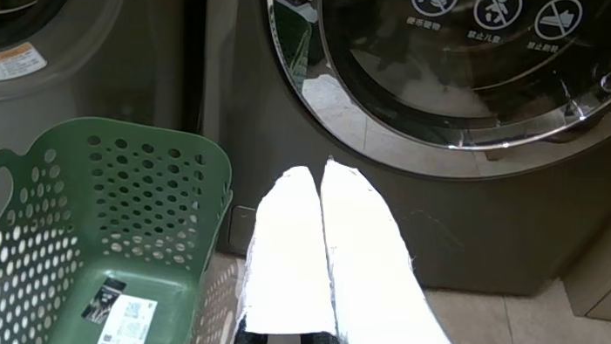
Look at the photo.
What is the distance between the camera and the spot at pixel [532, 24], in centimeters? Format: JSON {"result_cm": 69.0}
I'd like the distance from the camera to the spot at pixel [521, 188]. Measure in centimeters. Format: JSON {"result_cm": 86.8}
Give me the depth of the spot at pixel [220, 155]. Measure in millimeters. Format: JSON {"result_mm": 807}
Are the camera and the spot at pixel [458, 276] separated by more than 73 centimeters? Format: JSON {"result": true}
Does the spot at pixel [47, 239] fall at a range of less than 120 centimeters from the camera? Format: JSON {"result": true}
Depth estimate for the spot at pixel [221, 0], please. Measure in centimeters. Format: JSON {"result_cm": 71.4}
